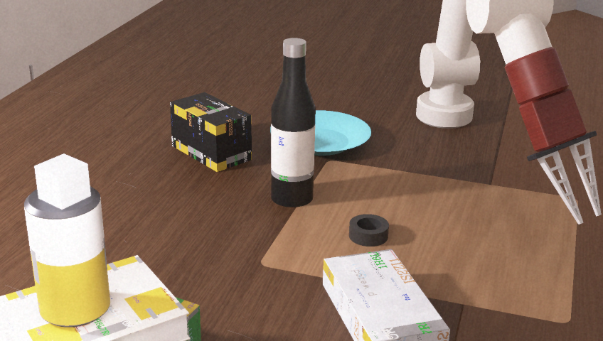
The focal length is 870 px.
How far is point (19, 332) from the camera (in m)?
0.797
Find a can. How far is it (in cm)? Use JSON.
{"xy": [68, 260], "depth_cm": 77.0}
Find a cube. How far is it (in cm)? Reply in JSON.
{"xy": [62, 181], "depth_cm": 74.7}
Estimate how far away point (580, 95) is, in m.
3.729
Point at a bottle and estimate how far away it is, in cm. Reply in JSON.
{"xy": [293, 131], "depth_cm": 116.5}
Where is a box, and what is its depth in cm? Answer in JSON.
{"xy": [211, 131], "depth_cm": 128.6}
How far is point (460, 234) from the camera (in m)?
1.159
